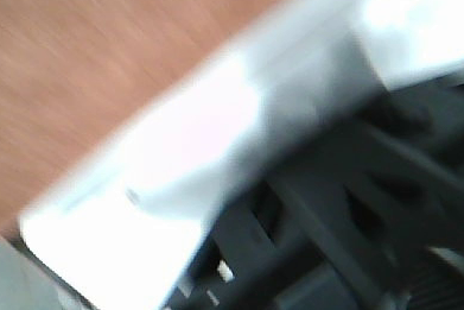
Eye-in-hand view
From the fingertips, the distance to the towel at (x=57, y=19) comes to 0.105 metres.
